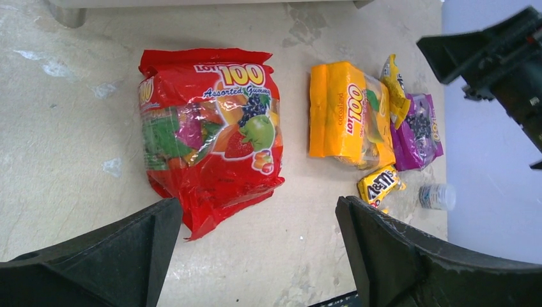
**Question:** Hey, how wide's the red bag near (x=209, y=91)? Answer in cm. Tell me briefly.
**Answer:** About 12.7 centimeters across.

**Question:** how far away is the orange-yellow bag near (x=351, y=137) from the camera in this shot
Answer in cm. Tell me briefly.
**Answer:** Close to 35.9 centimeters.

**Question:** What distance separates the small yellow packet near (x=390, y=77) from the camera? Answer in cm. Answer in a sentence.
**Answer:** It's about 47.3 centimeters away.

